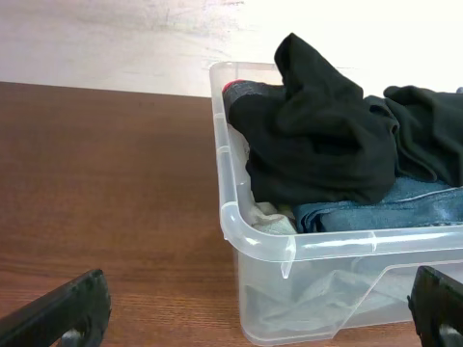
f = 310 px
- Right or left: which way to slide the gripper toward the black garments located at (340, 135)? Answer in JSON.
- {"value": "right"}
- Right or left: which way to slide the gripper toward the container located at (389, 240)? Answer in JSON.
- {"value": "right"}
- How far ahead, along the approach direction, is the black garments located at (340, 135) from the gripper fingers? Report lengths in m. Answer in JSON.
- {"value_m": 0.141}
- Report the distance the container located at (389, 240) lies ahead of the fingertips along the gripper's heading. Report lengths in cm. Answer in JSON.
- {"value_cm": 5.7}
